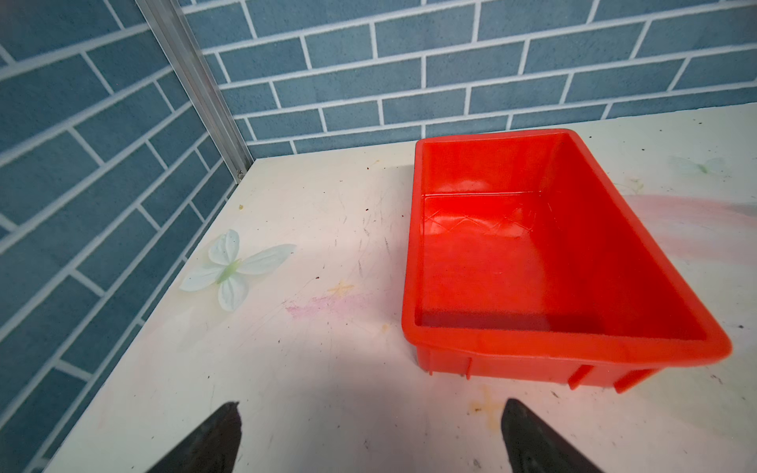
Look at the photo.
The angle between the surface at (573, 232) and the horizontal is 87 deg.
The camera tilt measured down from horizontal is 43 deg.
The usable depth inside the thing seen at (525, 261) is 2.3 in.
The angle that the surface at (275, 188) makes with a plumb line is 90 deg.
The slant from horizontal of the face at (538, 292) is 1 deg.
